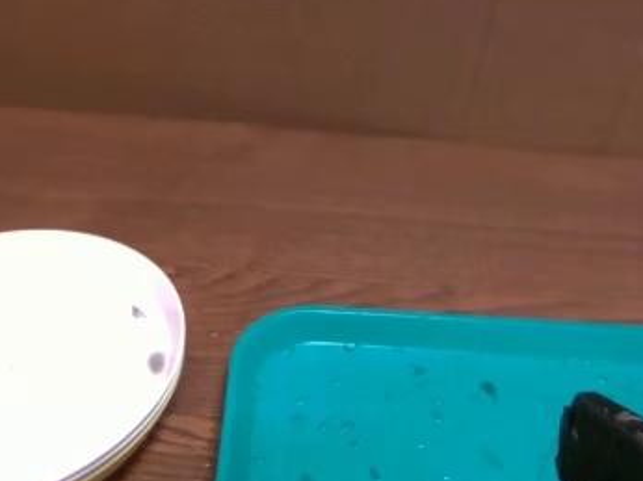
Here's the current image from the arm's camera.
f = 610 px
gripper lateral delta to the round white plastic plate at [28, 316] = Left: 0.140 m.
tool tip to the tray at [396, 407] along axis = 0.160 m.
the round white plastic plate distance along gripper axis = 0.215 m.
